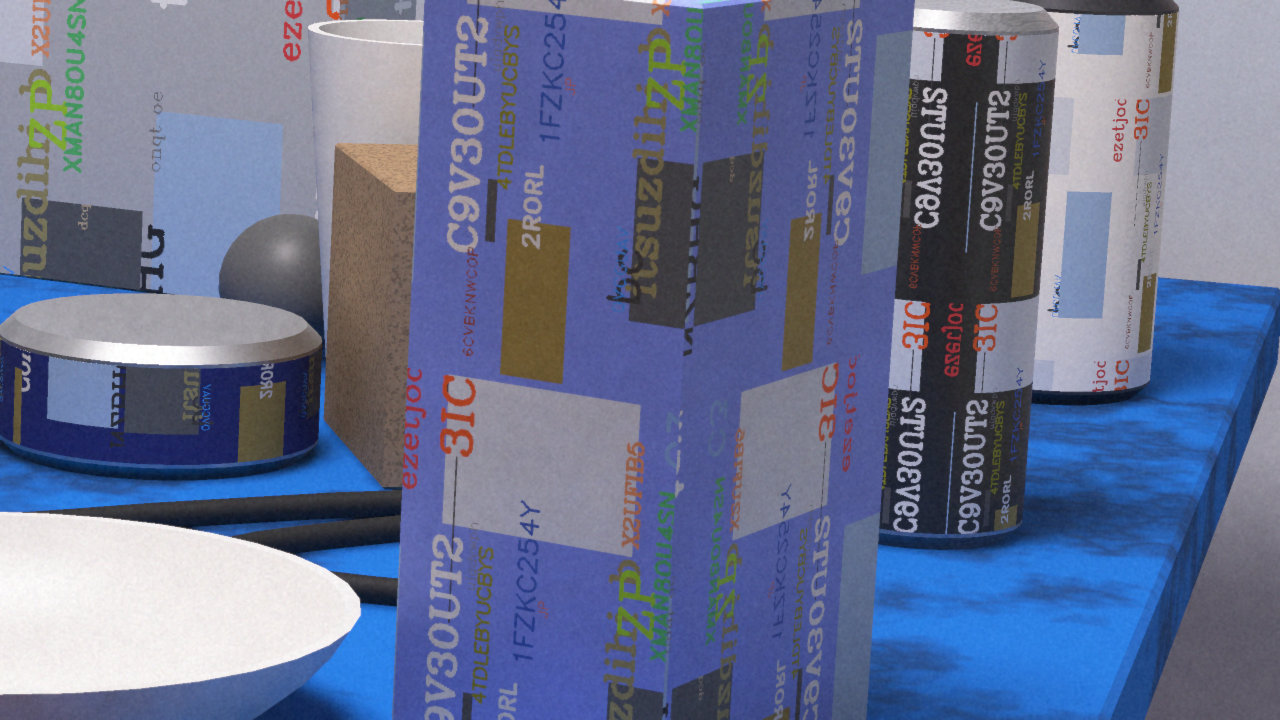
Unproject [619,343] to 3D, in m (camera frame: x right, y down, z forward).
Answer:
(-0.004, -0.003, 0.743)

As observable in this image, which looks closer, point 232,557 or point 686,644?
point 686,644

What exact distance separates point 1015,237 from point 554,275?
0.261 metres

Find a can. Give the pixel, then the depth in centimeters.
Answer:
[968, 273], 98.1 centimeters

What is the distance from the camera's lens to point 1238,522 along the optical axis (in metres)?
1.530

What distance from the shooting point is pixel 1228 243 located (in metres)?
1.513

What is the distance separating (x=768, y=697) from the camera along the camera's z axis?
790mm

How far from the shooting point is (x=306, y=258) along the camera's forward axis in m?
1.180

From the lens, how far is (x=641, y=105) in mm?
734

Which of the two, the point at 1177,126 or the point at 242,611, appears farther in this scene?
the point at 1177,126

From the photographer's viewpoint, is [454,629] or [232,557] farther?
[232,557]

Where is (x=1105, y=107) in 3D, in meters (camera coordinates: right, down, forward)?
(0.136, -0.074, 1.175)

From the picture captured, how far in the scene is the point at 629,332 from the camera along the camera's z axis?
742mm

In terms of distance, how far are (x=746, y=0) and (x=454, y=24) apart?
0.055 meters

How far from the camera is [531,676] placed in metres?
0.762

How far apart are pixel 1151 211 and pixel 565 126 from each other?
481 mm

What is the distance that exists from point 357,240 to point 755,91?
0.329m

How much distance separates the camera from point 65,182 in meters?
1.301
